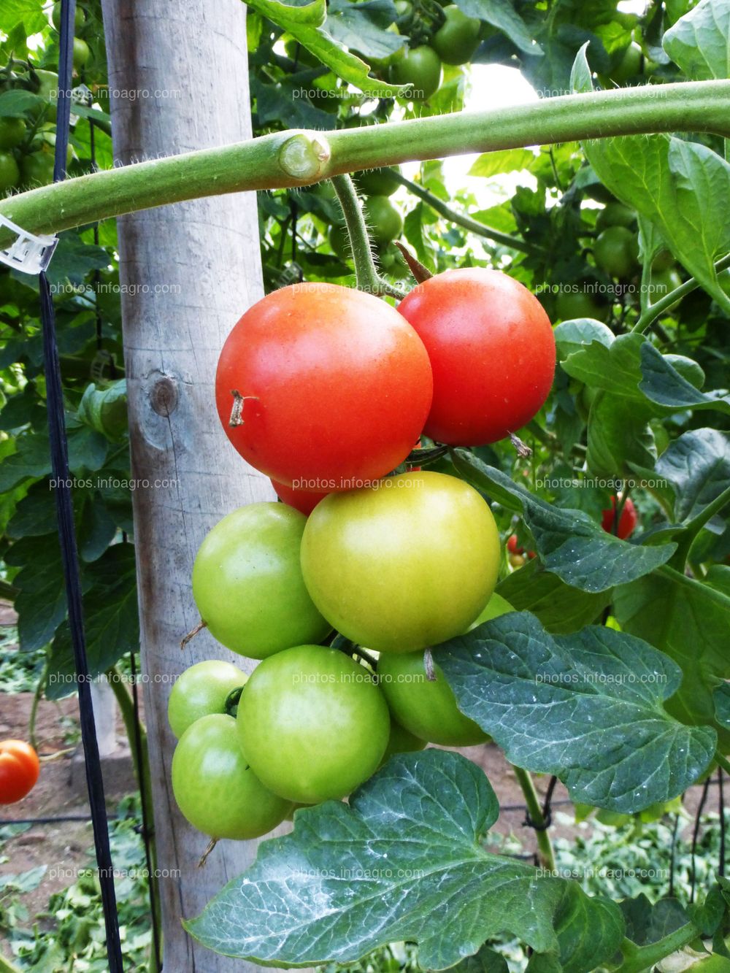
**Question:** How broad is the ripe red tomato at (323, 386) in millimeters?
**Answer:** 64 millimeters

**Question:** How broad is the large green leaf at (385, 876) in millimeters?
**Answer:** 60 millimeters

**Question:** How broad is the tomato leaf at (579, 709) in millimeters?
**Answer:** 52 millimeters

**Question:** How long does the tomato cluster at (350, 542) measure from end to end in millimeters?
**Answer:** 215 millimeters

**Question:** What would a ruler say the tomato leaf at (579, 709) is, lengthwise in millimeters?
**Answer:** 96 millimeters

